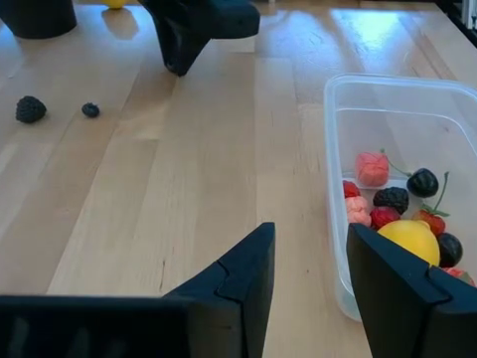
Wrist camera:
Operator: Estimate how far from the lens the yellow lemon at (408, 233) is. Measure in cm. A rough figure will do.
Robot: 23
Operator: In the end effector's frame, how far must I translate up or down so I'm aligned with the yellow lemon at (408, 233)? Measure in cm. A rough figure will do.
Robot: down 6
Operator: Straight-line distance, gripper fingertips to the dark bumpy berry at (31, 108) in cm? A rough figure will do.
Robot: 35
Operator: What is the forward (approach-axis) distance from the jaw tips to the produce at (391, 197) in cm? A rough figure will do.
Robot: 15
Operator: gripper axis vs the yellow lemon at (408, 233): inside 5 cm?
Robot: no
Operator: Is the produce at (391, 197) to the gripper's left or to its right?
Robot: right
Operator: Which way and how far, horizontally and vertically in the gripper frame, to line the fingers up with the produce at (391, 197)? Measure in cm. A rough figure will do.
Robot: right 8; down 5
